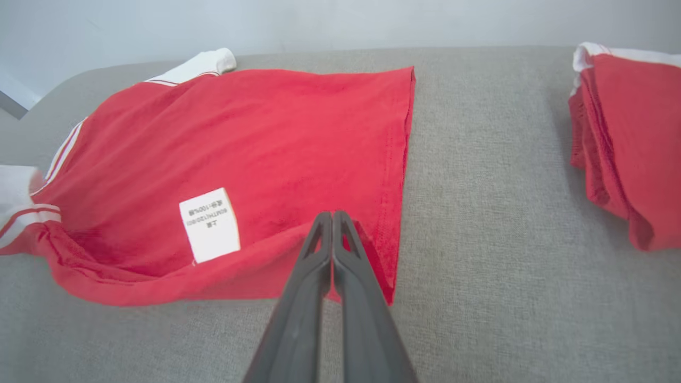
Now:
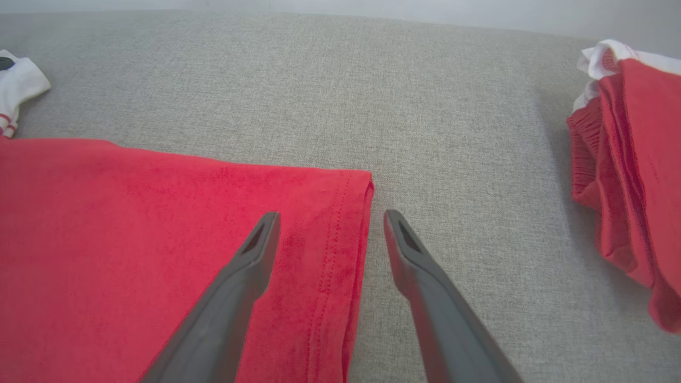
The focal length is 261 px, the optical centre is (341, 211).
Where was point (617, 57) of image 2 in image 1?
[590, 54]
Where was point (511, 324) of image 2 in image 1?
[513, 250]
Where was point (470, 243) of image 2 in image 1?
[481, 195]
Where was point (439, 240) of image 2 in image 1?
[457, 193]
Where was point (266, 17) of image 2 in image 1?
[332, 54]
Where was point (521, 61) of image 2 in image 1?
[535, 69]
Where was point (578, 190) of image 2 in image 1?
[575, 157]
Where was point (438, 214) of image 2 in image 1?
[457, 176]
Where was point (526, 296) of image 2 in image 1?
[527, 232]
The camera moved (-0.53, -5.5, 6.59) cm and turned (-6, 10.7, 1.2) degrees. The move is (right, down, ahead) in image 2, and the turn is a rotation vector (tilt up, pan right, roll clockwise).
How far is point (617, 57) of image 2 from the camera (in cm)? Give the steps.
In image 1: (590, 54)
Lens distortion: too large to triangulate
Depth ≈ 13.4 cm
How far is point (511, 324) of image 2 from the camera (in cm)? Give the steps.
In image 1: (513, 250)
Lens distortion: small
Without the rotation = (513, 250) rotated by (6, -10.7, -1.2) degrees = (449, 217)
Parallax in y = 217 - 324 = -107 px
Pixels from centre = 217 - 211 = 6 px
Depth = (focal length * move down - pixels from centre * move ahead) / parallax = (261 * (-5.5) - 6 * 6.59) / (-107) = (-1435.5 - 39.54) / (-107) = -1475.04 / (-107) = 13.8 cm
